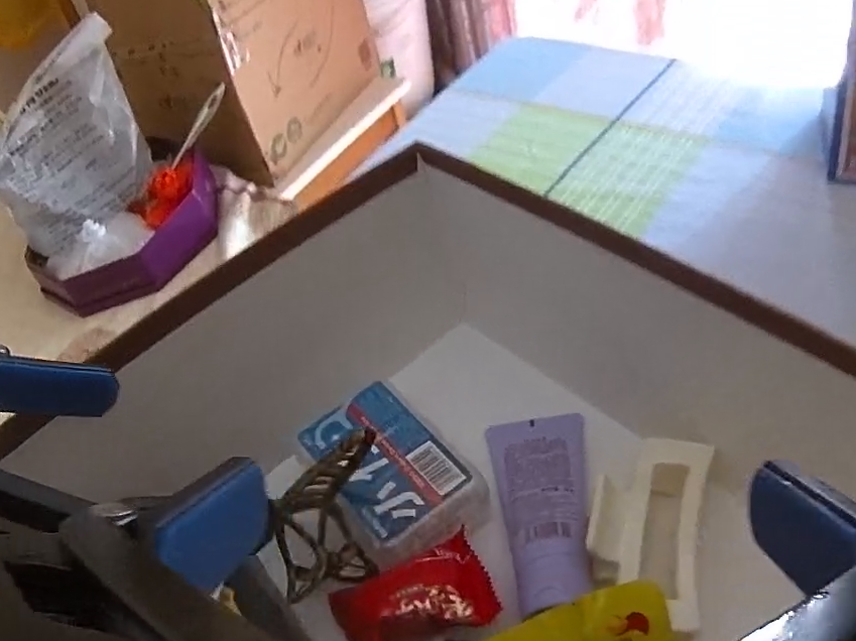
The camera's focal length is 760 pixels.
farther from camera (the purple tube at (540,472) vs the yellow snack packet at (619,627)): purple tube
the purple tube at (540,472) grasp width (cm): 3
